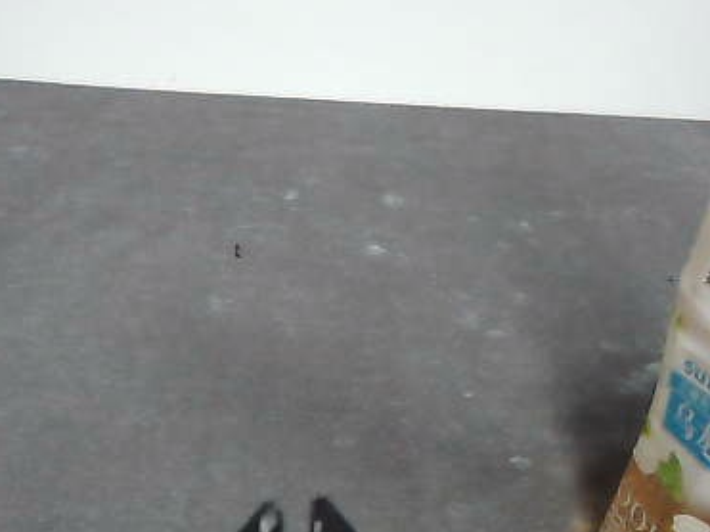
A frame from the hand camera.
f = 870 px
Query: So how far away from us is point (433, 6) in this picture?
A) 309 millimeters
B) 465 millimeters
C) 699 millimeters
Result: C
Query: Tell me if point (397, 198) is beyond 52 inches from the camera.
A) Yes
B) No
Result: B
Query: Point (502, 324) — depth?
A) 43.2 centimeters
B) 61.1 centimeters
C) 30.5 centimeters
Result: A
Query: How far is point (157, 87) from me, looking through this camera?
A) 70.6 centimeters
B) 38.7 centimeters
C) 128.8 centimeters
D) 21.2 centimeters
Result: A
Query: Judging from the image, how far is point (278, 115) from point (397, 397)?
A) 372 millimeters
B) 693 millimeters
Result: A
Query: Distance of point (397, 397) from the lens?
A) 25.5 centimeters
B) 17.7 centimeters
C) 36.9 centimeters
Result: C
